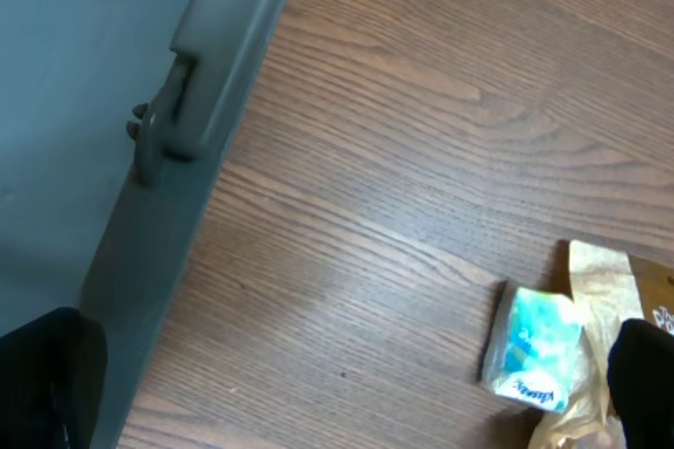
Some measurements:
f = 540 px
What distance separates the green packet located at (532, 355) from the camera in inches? 13.7 inches
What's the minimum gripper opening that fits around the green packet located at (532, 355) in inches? 2.2 inches
